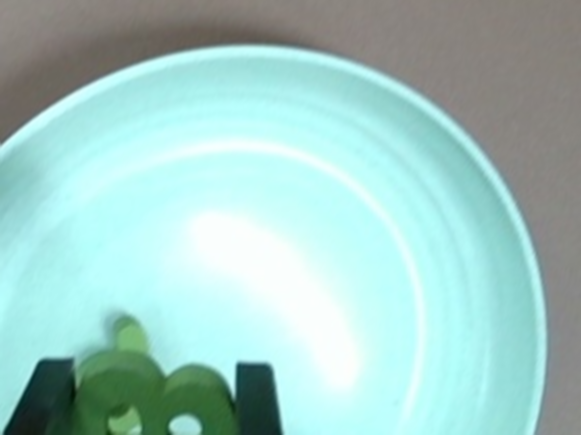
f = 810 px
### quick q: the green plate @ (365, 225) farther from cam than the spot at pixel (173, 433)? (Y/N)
Y

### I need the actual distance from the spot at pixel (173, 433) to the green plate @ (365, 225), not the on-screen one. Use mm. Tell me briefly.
They're about 130 mm apart.

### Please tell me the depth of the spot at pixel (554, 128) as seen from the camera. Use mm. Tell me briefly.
290 mm or so.

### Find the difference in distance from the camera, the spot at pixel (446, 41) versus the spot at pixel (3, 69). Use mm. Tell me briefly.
Roughly 48 mm farther from the camera.

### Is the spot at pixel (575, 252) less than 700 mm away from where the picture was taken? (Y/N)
Y

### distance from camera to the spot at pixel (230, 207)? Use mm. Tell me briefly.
About 248 mm.

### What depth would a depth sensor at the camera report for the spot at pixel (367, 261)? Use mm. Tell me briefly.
It's 267 mm away.

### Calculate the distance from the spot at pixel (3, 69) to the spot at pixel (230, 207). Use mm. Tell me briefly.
roughly 79 mm

